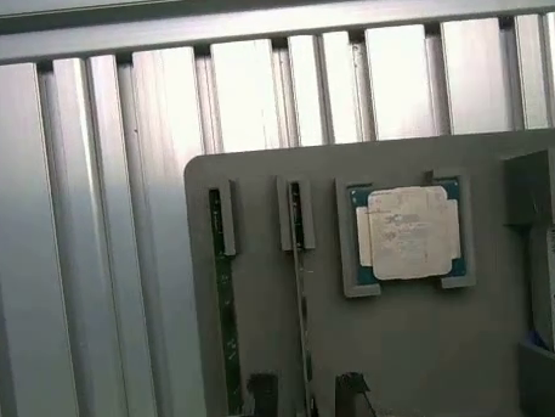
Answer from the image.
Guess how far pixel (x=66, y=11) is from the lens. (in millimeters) Looks like 246 mm.
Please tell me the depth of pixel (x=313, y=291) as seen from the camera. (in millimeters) Roughly 236 mm.
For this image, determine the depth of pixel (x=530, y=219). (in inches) It's about 8.7 in away.
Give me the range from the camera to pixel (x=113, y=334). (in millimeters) 241 mm from the camera.
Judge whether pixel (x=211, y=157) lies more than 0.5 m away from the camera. no
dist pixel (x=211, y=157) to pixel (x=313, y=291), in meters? Roughly 0.083 m.
